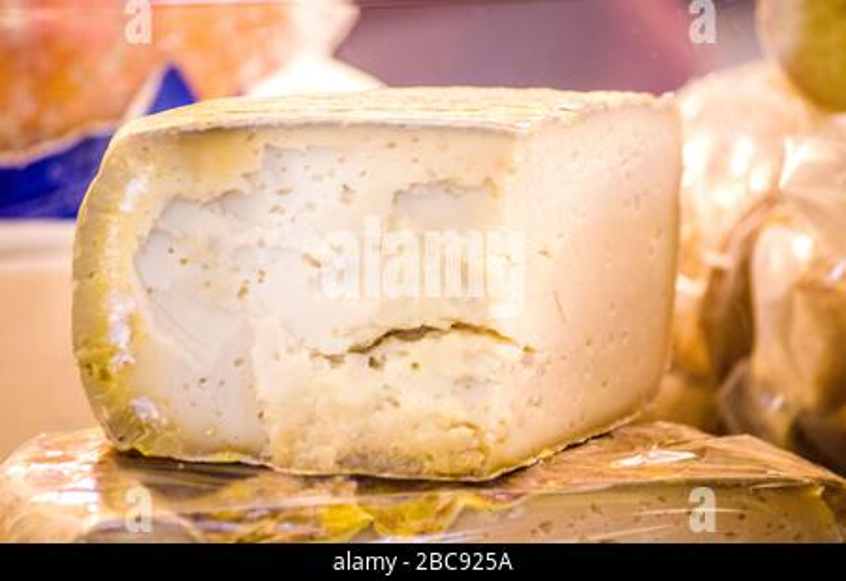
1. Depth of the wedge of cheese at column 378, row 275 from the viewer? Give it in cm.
53.1
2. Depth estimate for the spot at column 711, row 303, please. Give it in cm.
65.5
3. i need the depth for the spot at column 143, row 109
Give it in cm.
57.3
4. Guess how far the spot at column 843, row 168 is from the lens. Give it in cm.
59.5
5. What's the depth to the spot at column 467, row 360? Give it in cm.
52.9
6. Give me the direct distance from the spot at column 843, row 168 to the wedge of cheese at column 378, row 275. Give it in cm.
16.1
